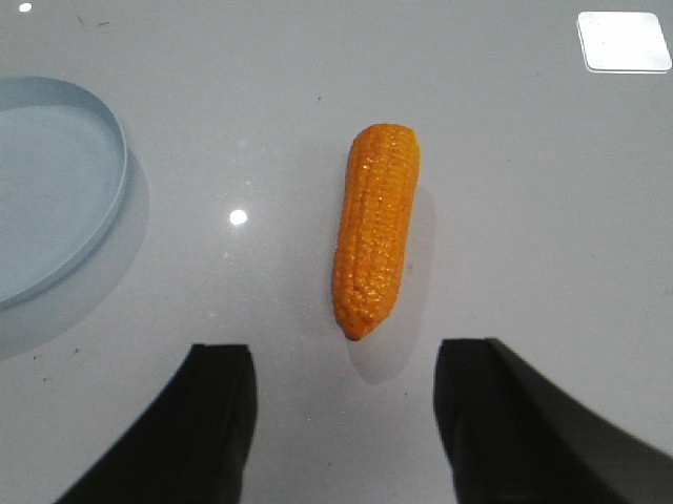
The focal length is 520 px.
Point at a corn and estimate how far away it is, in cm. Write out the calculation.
Position in the image: (384, 160)
Endpoints: (358, 339), (389, 124)
Size in the image = √((389 - 358)² + (339 - 124)²) = 217 px
Actual size ≈ 12.9 cm
Depth = focal length × actual size / size in the image = 520 × 12.9 / 217 = 30.9 cm
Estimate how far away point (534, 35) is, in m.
0.402
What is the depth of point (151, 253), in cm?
32.7
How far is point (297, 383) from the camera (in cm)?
28.4
